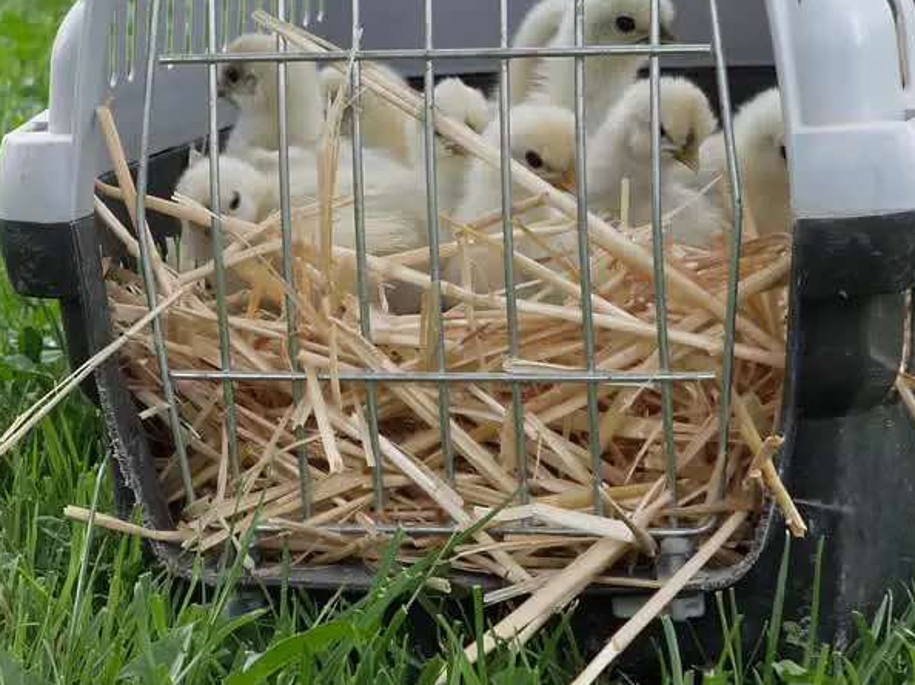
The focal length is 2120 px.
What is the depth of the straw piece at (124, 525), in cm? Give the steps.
Edges: (64, 510), (186, 542)
Physical size ≈ 11.5 cm
Size in pixels = sqrt((186 - 64)^2 + (542 - 510)^2) = 126 px
Depth = focal length * physical size / size in pixels = 2120 * 11.5 / 126 = 193.5 cm
